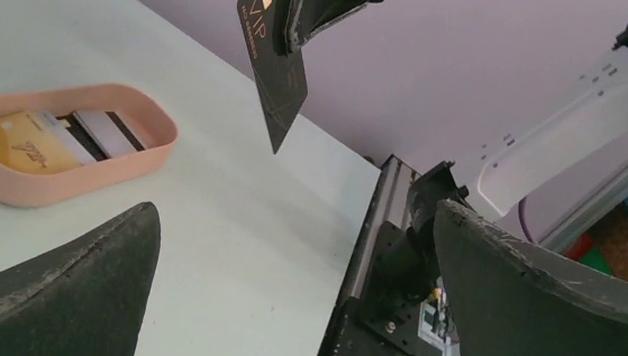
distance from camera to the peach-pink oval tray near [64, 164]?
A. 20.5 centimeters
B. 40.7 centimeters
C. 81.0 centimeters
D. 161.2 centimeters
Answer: B
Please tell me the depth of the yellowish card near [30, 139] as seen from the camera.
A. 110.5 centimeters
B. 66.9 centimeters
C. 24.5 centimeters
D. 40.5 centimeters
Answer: D
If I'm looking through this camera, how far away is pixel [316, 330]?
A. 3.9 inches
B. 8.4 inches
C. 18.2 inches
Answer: C
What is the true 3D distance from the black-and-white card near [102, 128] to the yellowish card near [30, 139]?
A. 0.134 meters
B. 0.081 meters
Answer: B
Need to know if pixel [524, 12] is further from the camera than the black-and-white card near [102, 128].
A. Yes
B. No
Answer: A
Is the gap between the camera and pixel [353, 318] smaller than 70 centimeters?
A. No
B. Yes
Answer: B
